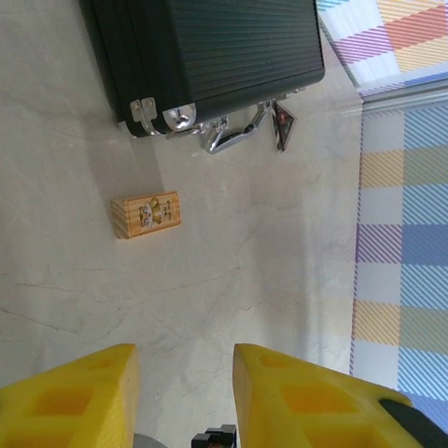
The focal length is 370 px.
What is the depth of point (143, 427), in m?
0.291
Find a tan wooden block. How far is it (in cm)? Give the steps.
Location: (141, 215)
Edges: (144, 196), (148, 232)
Size in pixels = sqrt((148 - 144)^2 + (232 - 196)^2) = 36 px
Actual size ≈ 2.7 cm
Depth = focal length * actual size / size in pixels = 370 * 2.7 / 36 = 27.8 cm
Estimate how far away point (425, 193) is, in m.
0.794
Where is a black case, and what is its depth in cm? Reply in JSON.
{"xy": [216, 56], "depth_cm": 25.3}
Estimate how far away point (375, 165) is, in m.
0.867
